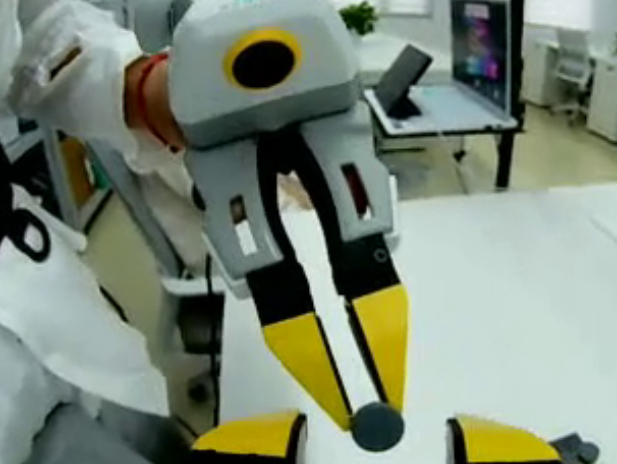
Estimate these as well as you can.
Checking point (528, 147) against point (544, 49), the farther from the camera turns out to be point (544, 49).
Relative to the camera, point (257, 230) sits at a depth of 16.7 cm.
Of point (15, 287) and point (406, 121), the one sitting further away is point (406, 121).
